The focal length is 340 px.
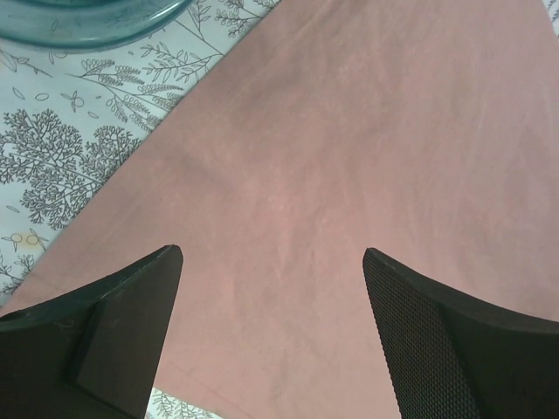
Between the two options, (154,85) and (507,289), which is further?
(507,289)

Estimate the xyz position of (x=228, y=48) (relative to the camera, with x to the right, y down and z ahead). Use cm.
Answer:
(-3.0, -11.2, 23.3)

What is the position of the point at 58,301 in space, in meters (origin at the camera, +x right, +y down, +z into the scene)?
(-0.054, 0.023, 0.086)

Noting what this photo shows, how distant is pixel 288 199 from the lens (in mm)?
277

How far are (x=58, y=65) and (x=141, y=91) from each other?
4.8 cm

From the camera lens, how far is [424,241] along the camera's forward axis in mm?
334

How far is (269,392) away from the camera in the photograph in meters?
0.324

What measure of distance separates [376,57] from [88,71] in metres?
0.207

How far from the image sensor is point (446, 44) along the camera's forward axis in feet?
0.931

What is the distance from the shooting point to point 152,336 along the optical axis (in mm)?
117

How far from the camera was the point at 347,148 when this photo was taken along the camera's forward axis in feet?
0.922

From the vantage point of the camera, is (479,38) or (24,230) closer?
(24,230)

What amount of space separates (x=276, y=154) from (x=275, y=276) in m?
0.103

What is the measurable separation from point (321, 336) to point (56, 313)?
28.5 cm

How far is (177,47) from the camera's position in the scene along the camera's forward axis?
22.3cm

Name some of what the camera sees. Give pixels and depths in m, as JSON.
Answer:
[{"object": "pink cloth", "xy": [349, 157], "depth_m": 0.284}]

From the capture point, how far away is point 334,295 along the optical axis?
0.317 metres
